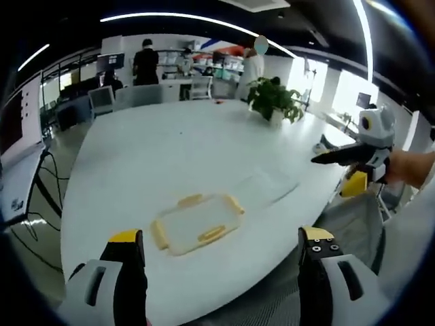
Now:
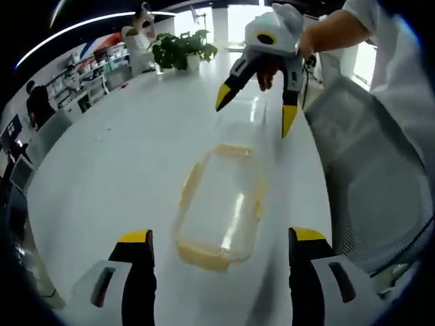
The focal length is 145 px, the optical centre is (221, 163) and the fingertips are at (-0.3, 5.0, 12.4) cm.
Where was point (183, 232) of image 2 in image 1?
[162, 219]
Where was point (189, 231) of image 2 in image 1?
[166, 221]
